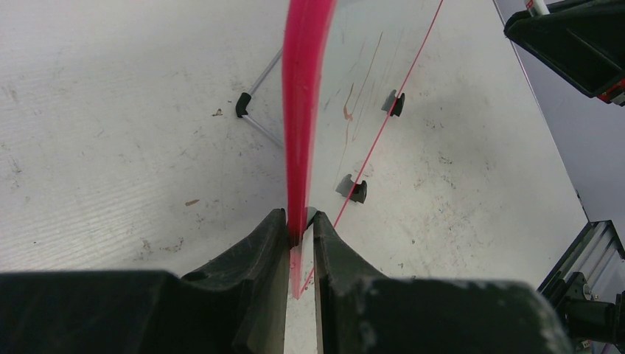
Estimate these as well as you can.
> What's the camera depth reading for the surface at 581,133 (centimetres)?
67.9 centimeters
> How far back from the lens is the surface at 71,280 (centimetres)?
3.4 centimeters
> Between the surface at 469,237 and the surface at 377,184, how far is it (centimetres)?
18.2 centimeters
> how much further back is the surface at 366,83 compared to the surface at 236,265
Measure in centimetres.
34.5 centimeters
